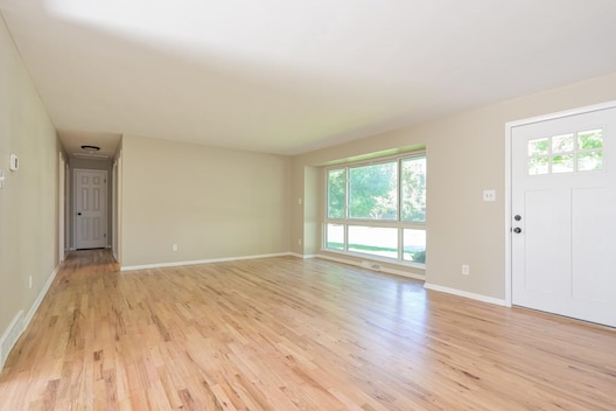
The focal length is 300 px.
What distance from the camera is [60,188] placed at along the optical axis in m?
5.83

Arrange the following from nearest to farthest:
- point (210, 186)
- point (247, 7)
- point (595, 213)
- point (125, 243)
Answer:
point (247, 7) → point (595, 213) → point (125, 243) → point (210, 186)

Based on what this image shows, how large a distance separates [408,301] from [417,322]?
70cm

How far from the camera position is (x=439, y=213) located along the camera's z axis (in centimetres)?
417

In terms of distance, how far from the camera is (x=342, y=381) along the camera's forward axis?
1.87 m

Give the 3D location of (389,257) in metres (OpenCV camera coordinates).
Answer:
(1.48, 0.95, 5.44)

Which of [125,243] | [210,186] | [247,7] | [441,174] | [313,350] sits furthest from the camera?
[210,186]

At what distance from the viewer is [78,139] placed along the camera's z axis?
5747 mm

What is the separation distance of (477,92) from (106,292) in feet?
16.5

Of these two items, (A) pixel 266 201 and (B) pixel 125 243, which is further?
(A) pixel 266 201

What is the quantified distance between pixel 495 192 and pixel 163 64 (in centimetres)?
377

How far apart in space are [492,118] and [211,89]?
128 inches

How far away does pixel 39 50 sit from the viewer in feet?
8.19

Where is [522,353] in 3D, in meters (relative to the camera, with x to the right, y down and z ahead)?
(1.64, 1.13, 2.26)

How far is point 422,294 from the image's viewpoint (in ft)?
12.7

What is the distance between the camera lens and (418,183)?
5.00m

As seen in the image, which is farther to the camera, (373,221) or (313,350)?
(373,221)

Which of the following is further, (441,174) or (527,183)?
(441,174)

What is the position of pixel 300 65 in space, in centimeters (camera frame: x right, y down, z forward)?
(-7, -122, 266)

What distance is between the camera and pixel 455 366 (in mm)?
2065

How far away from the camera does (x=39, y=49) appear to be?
2.48 m

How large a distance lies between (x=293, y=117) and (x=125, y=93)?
199 cm

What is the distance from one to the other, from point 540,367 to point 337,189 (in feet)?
16.2
